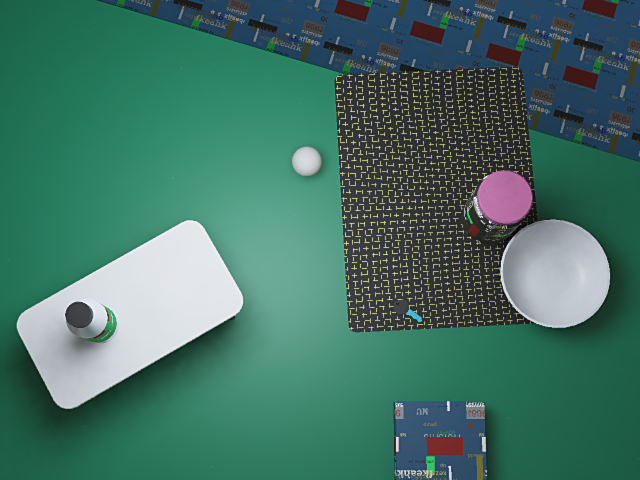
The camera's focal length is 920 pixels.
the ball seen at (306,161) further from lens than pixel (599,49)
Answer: No.
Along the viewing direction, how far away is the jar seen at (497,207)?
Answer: About 1.19 metres.
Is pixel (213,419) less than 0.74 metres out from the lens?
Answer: No.
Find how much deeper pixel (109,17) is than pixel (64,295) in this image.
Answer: About 0.18 metres.
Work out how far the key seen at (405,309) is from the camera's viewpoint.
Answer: About 1.29 metres.
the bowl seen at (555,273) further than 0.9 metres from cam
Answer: Yes.
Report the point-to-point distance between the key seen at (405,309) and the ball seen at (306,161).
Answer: About 0.25 metres.
